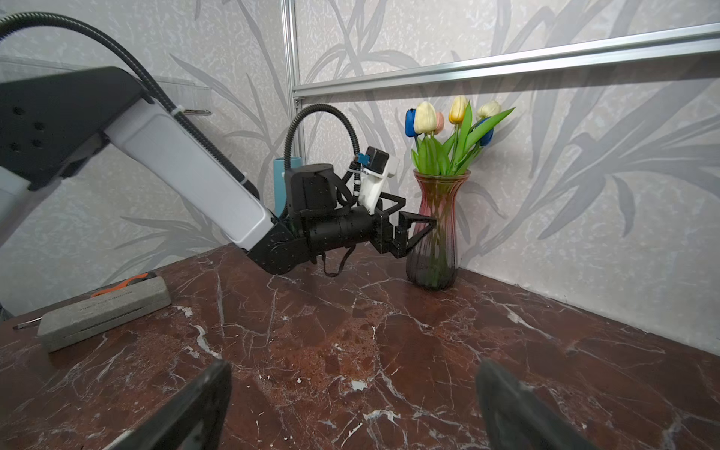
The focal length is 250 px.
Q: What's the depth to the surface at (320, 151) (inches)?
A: The surface at (320, 151) sits about 33.8 inches away.
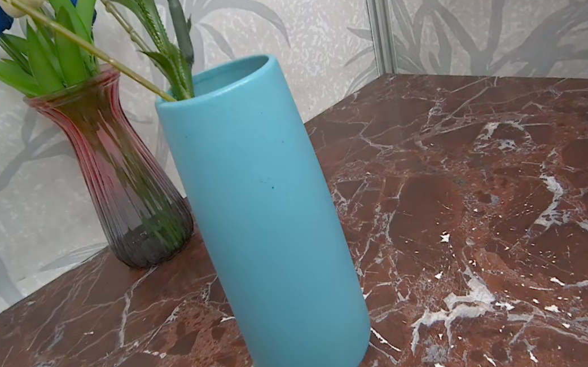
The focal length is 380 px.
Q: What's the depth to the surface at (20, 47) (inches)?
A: The surface at (20, 47) sits about 14.6 inches away.
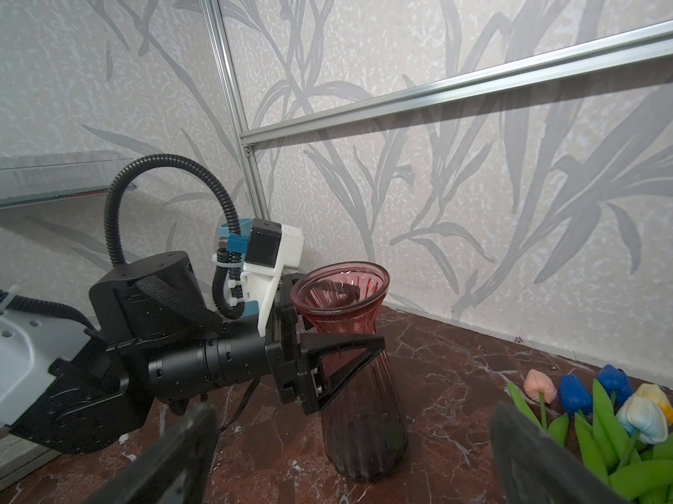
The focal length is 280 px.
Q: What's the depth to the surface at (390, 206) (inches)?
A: The surface at (390, 206) sits about 23.7 inches away.
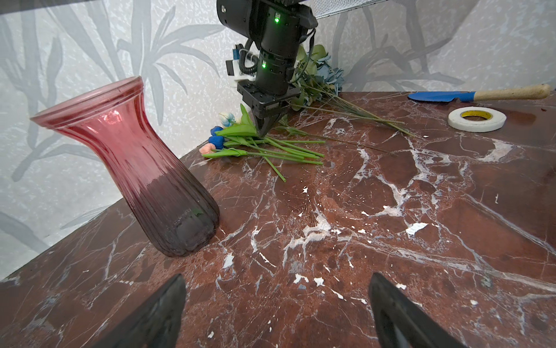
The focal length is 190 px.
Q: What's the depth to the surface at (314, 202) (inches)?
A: The surface at (314, 202) sits about 12.2 inches away.
